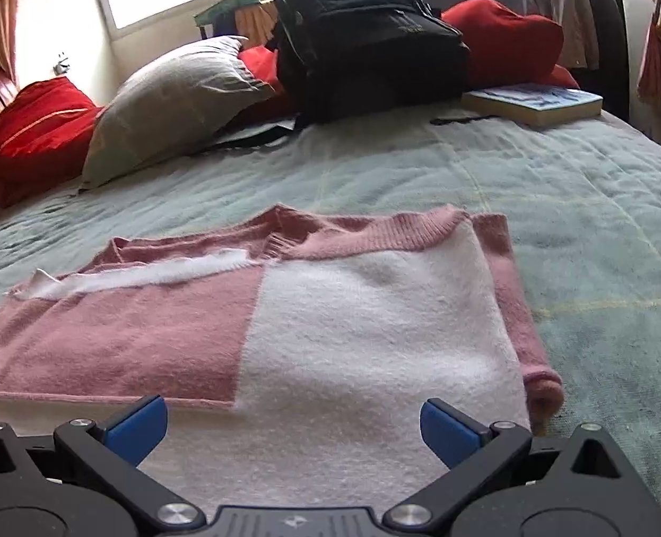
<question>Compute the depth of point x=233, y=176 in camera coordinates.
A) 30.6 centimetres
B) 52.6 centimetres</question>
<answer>B) 52.6 centimetres</answer>
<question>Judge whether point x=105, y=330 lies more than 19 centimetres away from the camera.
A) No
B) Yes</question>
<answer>B) Yes</answer>
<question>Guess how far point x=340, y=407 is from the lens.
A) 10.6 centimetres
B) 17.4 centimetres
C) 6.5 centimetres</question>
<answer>B) 17.4 centimetres</answer>
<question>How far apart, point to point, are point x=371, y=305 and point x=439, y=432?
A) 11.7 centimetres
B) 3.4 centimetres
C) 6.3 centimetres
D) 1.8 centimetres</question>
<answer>A) 11.7 centimetres</answer>
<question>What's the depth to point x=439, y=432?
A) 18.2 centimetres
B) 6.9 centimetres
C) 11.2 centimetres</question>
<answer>C) 11.2 centimetres</answer>
